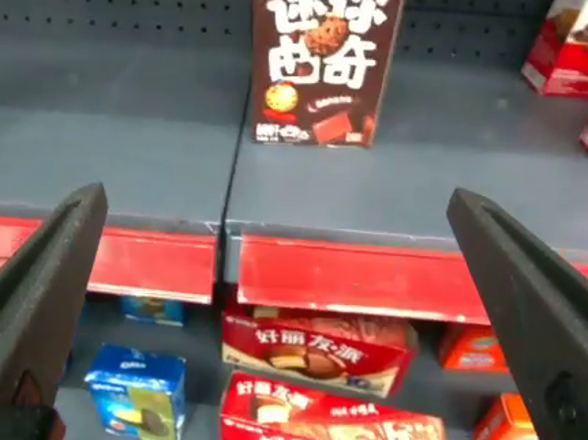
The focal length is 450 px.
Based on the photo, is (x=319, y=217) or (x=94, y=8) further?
(x=94, y=8)

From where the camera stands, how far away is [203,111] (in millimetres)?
379

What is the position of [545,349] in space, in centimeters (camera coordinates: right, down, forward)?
(4.7, 2.4, 8.9)

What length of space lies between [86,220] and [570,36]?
475 mm

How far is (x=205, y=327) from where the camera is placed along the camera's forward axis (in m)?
0.673

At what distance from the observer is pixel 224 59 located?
46.1cm

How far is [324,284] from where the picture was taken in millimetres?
283

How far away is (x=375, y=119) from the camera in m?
0.348

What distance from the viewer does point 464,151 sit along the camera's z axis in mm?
366

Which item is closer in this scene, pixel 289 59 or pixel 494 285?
pixel 494 285

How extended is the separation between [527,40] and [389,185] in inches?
11.98

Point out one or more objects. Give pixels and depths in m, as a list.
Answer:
- blue box (131, 390): 0.487 m

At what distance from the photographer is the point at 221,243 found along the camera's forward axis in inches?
11.08

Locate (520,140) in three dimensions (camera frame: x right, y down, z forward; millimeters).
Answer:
(186, -66, 387)

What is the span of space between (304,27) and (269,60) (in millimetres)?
32

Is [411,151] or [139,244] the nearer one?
[139,244]

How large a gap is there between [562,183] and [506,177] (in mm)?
38

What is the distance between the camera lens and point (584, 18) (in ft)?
1.379
